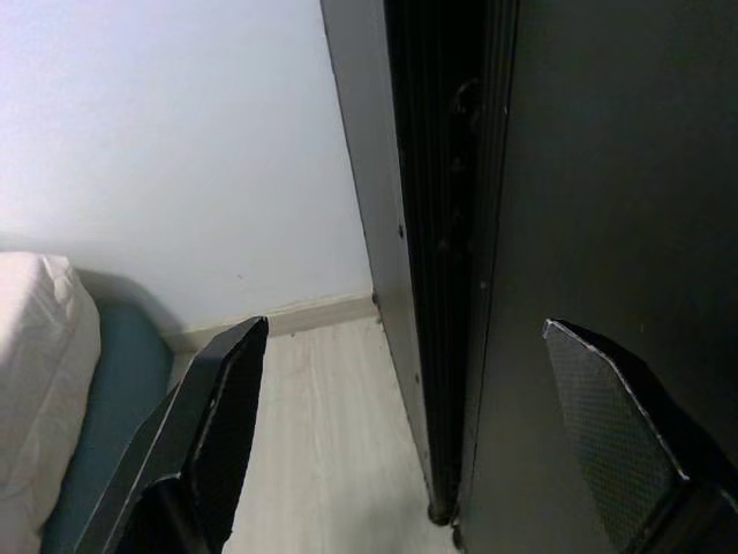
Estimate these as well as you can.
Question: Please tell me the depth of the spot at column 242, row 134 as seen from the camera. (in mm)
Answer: 723 millimetres

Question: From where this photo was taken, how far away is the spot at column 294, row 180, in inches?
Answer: 31.1 inches

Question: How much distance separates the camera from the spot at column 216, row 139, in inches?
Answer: 28.5 inches

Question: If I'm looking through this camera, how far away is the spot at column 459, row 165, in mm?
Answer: 224 millimetres

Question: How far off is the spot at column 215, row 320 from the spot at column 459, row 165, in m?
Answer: 0.869 metres

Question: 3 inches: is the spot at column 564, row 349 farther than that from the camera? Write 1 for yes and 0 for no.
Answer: 1

